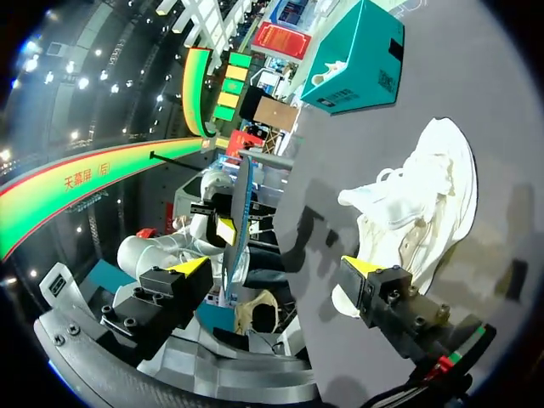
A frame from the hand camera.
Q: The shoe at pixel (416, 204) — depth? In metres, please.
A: The shoe at pixel (416, 204) sits about 0.124 meters away.
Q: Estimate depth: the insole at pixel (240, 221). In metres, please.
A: Depth: 0.207 meters.
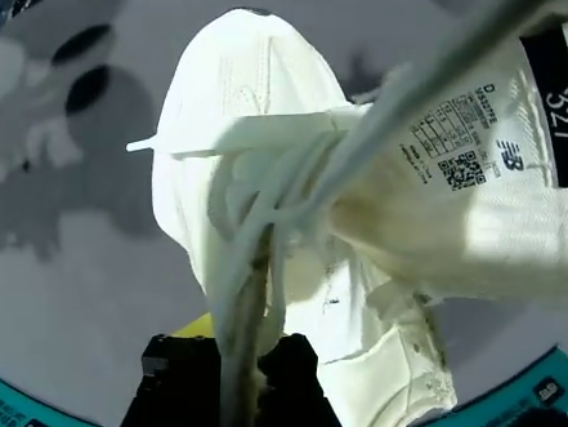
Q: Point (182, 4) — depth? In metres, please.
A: Point (182, 4) sits about 0.176 meters away.
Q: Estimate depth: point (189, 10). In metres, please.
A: Depth: 0.178 meters.
